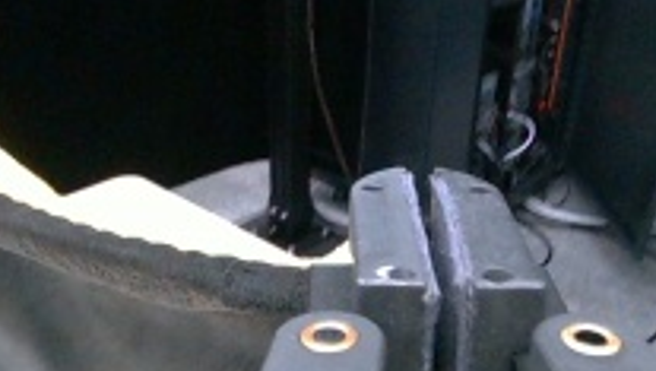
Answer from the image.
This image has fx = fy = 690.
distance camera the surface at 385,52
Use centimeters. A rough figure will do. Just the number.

166

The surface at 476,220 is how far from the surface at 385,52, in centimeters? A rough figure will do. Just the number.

161

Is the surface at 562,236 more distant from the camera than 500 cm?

No.

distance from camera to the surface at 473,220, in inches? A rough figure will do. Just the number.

4

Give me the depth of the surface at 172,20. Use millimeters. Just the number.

1542

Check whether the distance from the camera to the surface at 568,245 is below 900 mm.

No.

